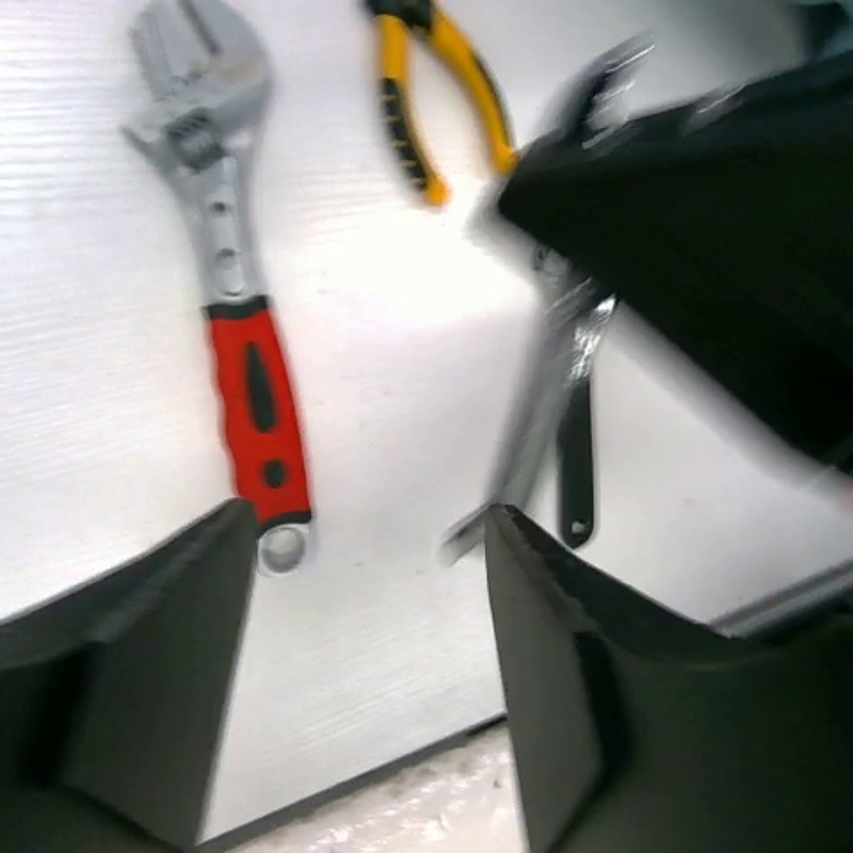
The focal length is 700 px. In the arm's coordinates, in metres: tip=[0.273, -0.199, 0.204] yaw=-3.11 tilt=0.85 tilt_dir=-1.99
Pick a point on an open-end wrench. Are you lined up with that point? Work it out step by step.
Open-end wrench: pixel (201, 54)
Where the gripper would land if lowered straight down: (203, 422)
Gap right in the image: about 0.001 m
Gap up in the image: about 0.153 m
Image right, in the arm's axes = (cos(yaw), sin(yaw)) = (cos(-3.11), sin(-3.11)) = (-1.000, -0.032)
Image up, in the arm's axes = (-sin(yaw), cos(yaw)) = (0.032, -1.000)
Move = gap right * image right + gap up * image up = 0.001 * (-1.000, -0.032) + 0.153 * (0.032, -1.000) = (0.004, -0.153) m
Goal = tip + move = (0.273, -0.199) + (0.004, -0.153) = (0.277, -0.352) m
Length of the move = sqrt(0.004^2 + (-0.153)^2) = 0.153 m
Lined up (within 0.02 m)? 0.153 >= 0.02, so no
